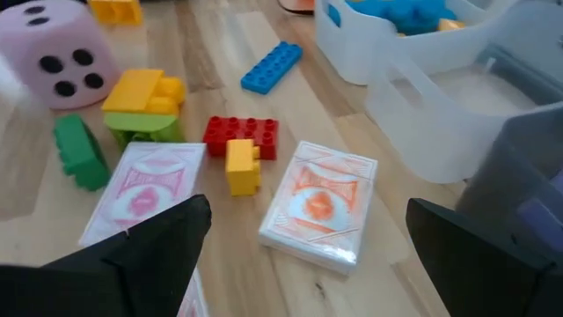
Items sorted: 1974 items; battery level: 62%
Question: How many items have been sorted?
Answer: A total of 1974 items have been sorted.

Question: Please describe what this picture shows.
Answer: A robot's gripper is positioned over a wooden surface holding card packs, colourful toy bricks, a large pink die and plastic containers.

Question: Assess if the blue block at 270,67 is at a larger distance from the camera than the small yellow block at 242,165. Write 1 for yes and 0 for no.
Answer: 1

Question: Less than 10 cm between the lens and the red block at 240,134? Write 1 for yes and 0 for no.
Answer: 0

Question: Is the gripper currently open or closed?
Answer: It is open.

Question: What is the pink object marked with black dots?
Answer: It is a large die.

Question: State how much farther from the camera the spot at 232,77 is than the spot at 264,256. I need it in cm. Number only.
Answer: 14

